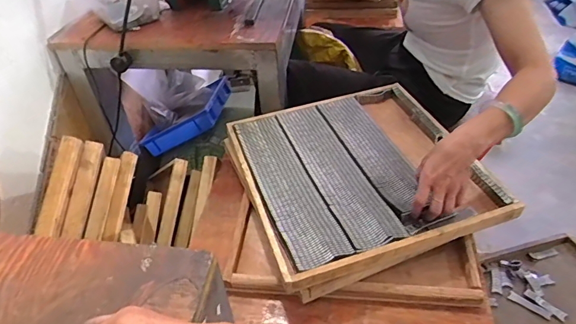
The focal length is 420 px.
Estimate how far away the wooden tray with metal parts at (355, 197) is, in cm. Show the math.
Edge pixels: (281, 287), (510, 195)
Physical size ≈ 45.6 cm
Size in pixels = √((510 − 281)² + (287 − 195)²) = 247 px
Distance = focal length × physical size ÷ size in pixels = 420 × 45.6 ÷ 247 = 77.5 cm
